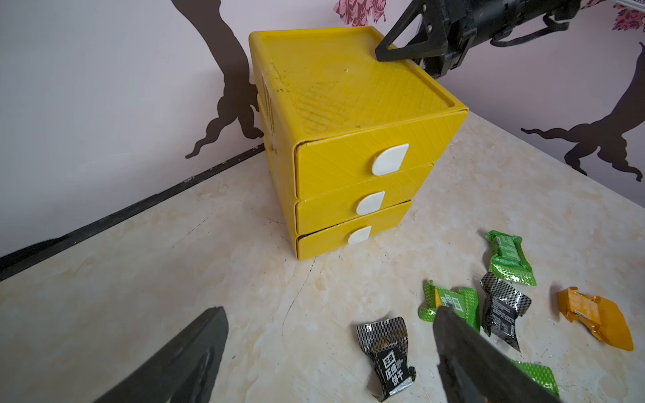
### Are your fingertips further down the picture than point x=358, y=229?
Yes.

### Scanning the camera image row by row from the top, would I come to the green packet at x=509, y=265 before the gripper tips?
Yes.

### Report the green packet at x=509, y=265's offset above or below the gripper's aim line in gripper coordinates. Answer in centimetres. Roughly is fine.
The gripper should go 18 cm down.

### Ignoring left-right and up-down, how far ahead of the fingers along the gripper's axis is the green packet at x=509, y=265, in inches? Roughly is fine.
8 in or so.

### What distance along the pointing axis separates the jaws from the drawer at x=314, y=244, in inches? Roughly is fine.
Around 7 in to go.

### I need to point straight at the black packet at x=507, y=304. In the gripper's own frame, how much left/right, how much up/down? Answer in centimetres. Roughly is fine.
Move 26 cm right and 19 cm down.

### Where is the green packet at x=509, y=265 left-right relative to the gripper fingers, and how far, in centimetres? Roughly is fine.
Roughly 30 cm right.

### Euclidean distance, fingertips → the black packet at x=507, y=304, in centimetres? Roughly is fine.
I estimate 36 cm.

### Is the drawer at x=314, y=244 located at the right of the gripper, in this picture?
no

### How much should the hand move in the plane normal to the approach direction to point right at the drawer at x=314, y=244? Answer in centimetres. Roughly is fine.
Move 1 cm left and 12 cm down.

